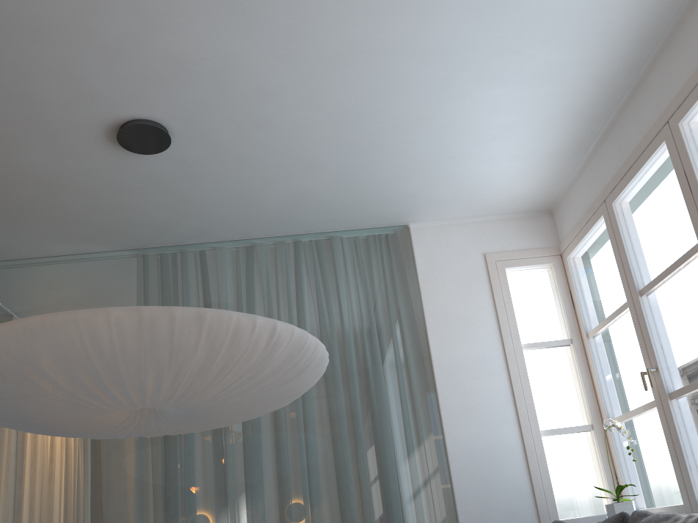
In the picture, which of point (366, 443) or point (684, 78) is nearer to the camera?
point (684, 78)

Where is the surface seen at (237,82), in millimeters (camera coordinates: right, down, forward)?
(-473, -756, 2834)

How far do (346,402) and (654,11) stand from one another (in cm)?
244

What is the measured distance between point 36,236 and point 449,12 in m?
2.64

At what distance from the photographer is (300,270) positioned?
13.3 feet

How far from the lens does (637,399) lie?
2636 cm

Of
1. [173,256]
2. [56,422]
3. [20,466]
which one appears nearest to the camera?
[56,422]

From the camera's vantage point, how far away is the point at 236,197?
3.68 m

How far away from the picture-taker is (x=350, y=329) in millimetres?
3914

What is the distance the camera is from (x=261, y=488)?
3.51 metres

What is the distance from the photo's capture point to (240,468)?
11.7 ft

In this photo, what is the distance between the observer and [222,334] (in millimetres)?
2061

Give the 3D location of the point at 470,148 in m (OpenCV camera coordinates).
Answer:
(0.64, -0.60, 3.50)

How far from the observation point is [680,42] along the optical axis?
2804 millimetres

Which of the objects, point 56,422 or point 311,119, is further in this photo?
point 311,119

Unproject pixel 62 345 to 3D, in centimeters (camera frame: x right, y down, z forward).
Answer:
(-85, 25, 193)

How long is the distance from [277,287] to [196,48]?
1.71 m

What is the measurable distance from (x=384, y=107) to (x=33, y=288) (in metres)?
2.41

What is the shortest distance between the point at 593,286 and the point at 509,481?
34.6 m

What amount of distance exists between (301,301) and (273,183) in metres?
0.78

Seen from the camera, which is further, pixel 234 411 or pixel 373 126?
pixel 373 126

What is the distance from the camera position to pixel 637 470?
108 ft

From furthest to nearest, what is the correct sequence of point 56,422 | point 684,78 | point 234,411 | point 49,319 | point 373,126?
point 373,126
point 684,78
point 234,411
point 56,422
point 49,319
